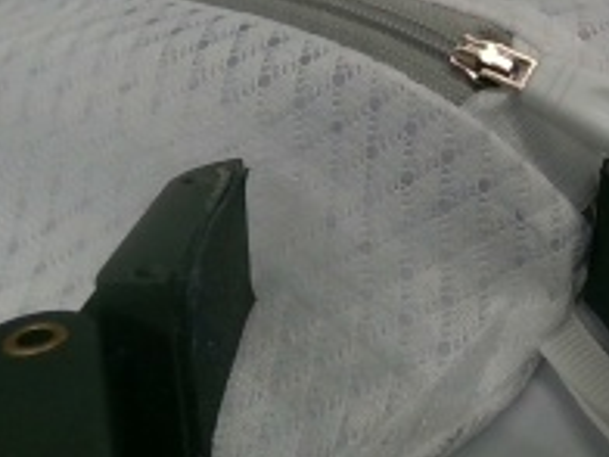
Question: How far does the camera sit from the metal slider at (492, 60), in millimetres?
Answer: 92mm.

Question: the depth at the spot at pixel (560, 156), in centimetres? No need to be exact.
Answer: 9cm.

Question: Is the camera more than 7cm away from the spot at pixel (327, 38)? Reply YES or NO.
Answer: YES.

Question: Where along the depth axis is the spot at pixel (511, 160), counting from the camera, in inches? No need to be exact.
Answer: 3in.

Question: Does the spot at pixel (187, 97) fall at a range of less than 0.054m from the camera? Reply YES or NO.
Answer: NO.

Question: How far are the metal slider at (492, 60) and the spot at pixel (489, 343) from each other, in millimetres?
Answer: 39mm.

